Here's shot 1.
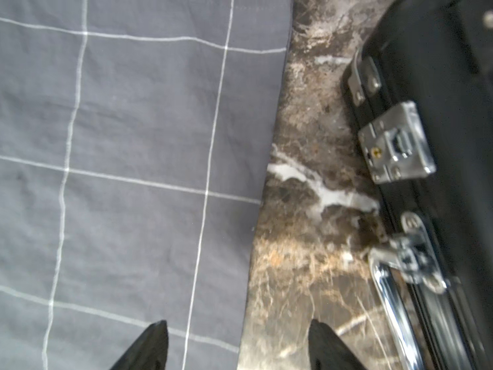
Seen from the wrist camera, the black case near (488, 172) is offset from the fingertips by 8.4 centimetres to the right.
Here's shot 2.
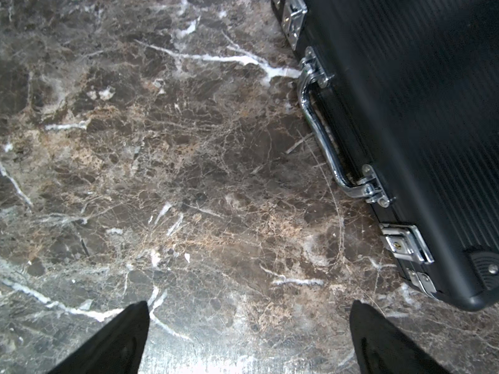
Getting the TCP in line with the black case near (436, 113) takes 13.1 centimetres to the right and 6.8 centimetres up.
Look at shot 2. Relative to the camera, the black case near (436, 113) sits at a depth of 14.6 centimetres.
